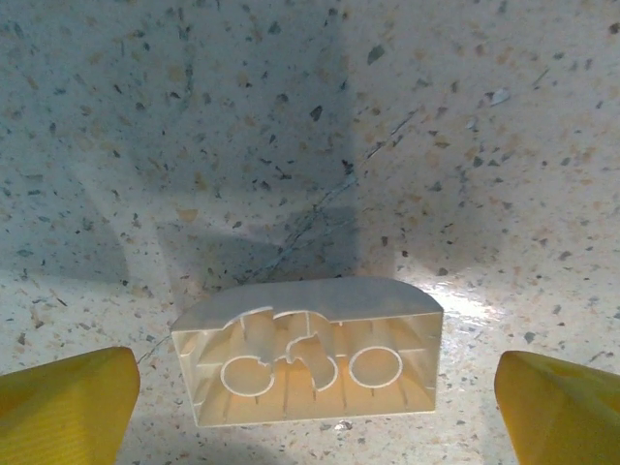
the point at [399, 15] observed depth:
8.3 centimetres
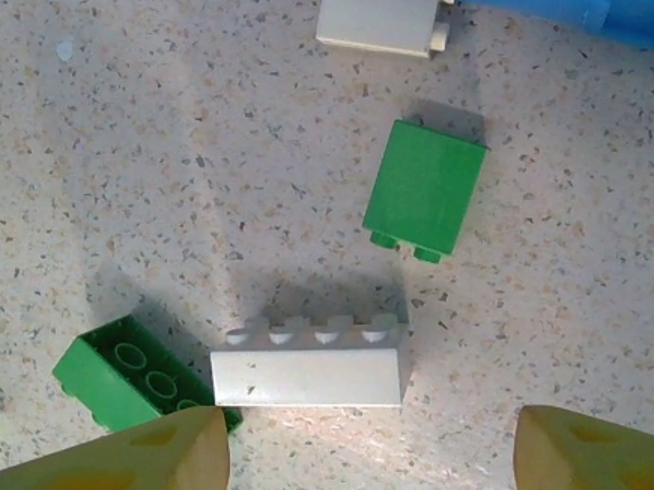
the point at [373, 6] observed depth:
18.8 centimetres
